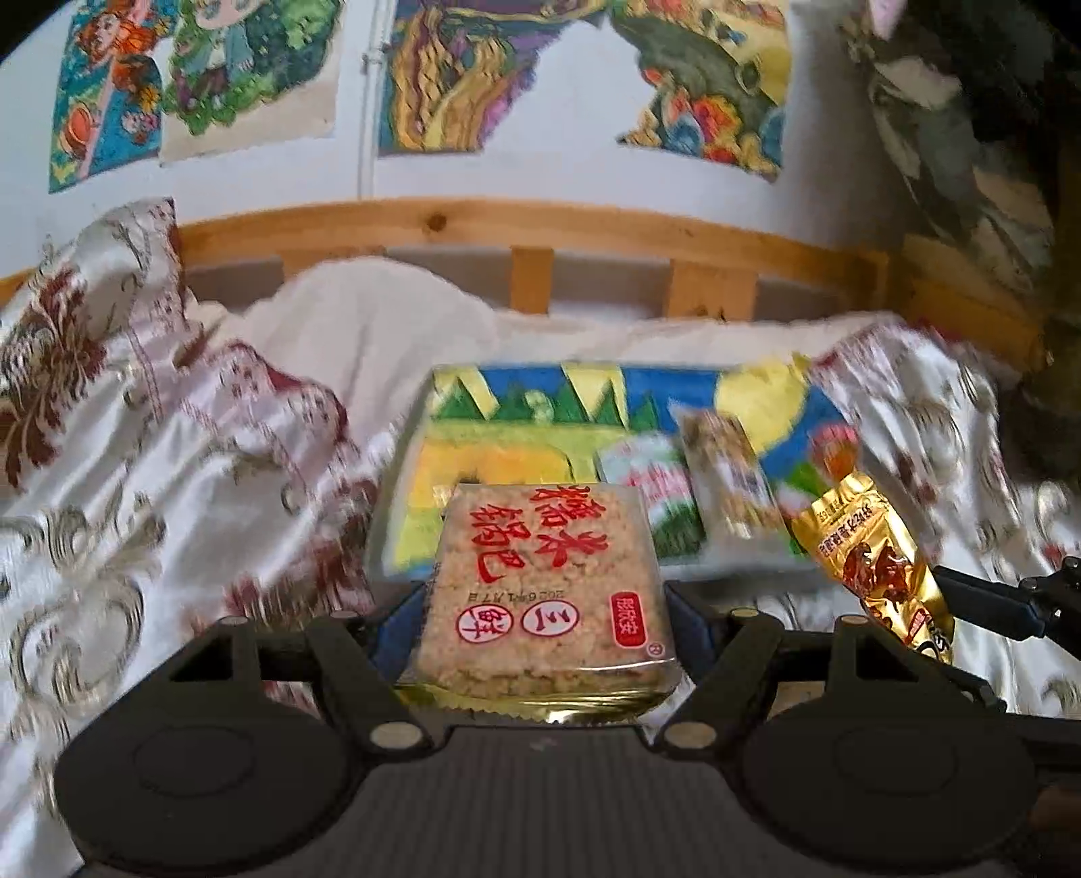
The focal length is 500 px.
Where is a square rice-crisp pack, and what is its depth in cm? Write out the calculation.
Position in the image: (551, 595)
Endpoints: (428, 601), (664, 599)
Apparent size = sqrt((664 - 428)**2 + (601 - 599)**2) = 236 px
Real size ~ 6.7 cm
Distance = focal length * real size / apparent size = 500 * 6.7 / 236 = 14.2 cm
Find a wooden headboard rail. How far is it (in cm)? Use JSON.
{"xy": [541, 227], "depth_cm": 50.2}
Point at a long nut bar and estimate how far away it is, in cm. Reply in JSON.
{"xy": [727, 473], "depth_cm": 28.3}
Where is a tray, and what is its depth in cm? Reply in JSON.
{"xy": [399, 500], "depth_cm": 32.4}
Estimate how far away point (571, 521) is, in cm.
17.1
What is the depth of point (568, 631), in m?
0.129
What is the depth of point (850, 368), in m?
0.459
